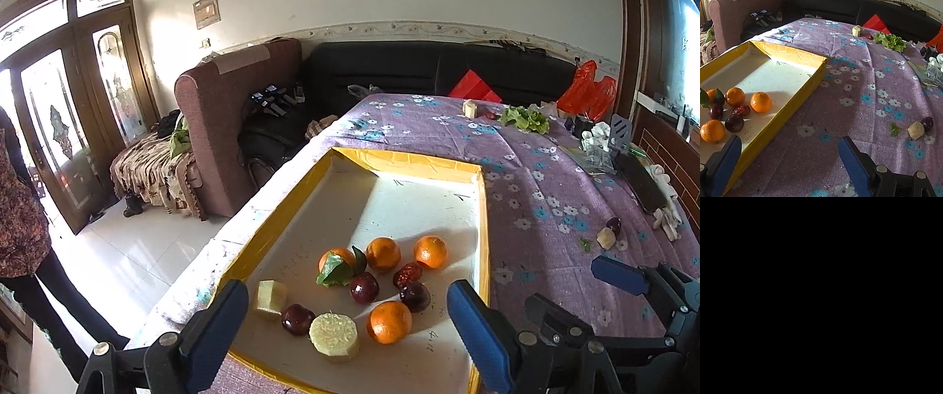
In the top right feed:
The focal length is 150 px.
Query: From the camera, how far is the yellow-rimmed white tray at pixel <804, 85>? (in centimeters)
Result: Approximately 23 cm.
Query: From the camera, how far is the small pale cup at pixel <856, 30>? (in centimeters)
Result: Approximately 52 cm.
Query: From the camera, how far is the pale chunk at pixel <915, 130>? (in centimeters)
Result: Approximately 22 cm.
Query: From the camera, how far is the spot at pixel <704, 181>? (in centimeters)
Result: Approximately 5 cm.
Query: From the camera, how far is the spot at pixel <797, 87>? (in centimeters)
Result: Approximately 29 cm.
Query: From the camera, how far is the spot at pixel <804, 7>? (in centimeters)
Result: Approximately 138 cm.
